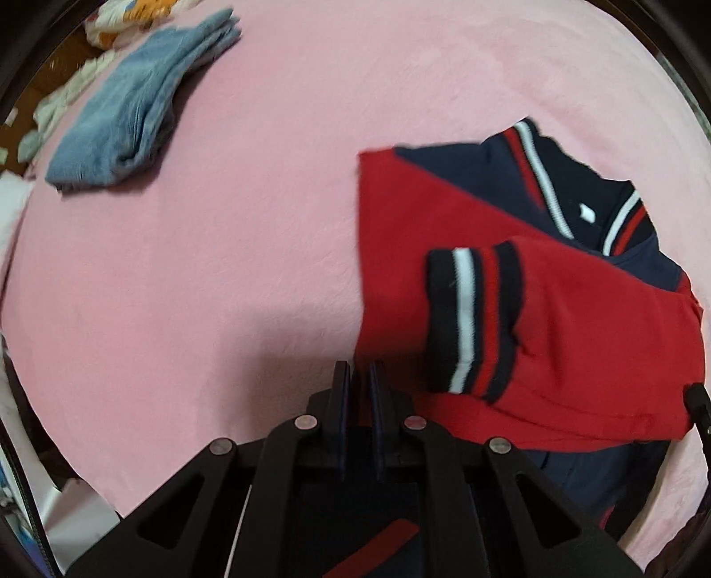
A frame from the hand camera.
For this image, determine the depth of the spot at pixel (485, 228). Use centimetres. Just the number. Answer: 11.6
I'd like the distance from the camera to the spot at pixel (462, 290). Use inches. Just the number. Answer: 4.3
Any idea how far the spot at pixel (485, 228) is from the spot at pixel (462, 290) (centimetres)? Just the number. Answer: 3.5
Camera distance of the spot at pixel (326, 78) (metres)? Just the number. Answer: 0.150
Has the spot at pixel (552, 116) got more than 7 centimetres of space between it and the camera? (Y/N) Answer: Y
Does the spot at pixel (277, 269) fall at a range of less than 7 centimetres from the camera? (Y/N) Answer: N
